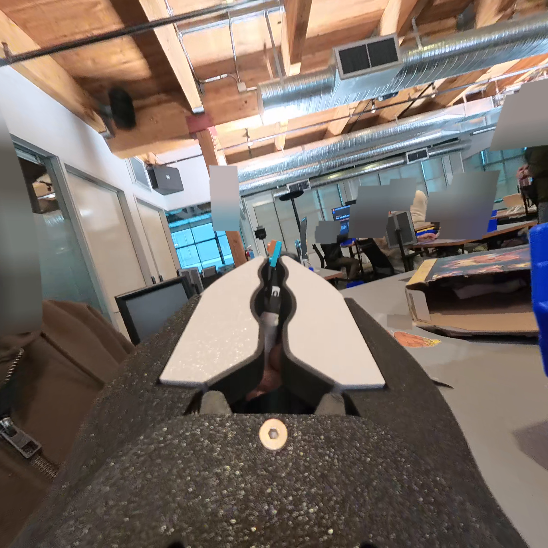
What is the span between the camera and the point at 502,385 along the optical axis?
0.259 m

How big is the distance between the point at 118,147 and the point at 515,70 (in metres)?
6.710

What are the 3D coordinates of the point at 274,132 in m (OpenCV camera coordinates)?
(0.003, -2.871, 4.658)

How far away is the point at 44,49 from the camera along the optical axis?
1.664m

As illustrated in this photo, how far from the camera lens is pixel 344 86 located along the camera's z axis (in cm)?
245.9

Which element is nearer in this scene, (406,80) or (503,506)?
(503,506)

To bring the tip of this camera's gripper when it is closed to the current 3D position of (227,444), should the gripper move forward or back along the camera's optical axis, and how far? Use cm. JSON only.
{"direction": "back", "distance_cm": 9.6}

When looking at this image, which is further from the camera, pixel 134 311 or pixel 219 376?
pixel 134 311

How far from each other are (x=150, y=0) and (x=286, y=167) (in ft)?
11.519

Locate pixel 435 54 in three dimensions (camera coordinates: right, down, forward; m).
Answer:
(1.747, -2.378, 2.493)

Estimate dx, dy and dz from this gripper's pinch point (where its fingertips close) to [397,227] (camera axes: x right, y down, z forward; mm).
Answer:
(1089, -403, 1883)

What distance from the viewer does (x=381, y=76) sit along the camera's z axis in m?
2.453

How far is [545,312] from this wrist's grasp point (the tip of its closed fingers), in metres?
0.182

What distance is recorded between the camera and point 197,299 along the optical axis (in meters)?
0.093

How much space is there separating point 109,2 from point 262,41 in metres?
1.491

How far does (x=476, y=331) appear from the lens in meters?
0.345

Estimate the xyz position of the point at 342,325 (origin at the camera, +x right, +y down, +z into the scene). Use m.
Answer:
(0.025, 0.019, 0.083)

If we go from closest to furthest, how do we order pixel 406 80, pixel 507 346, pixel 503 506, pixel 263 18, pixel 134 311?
pixel 503 506 < pixel 507 346 < pixel 134 311 < pixel 263 18 < pixel 406 80

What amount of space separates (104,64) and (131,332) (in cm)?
321.8

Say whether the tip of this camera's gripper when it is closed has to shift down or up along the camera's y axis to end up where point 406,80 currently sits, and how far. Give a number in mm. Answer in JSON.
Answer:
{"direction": "up", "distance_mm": 2234}

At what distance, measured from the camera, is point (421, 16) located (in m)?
2.896

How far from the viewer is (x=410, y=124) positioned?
4.758 metres

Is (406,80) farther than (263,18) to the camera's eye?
Yes

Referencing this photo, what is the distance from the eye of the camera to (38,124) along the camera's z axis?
78.46 inches

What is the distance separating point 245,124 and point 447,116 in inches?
177.76

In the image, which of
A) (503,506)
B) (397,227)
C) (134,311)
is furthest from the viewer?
(397,227)

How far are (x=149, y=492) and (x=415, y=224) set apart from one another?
3.003 m
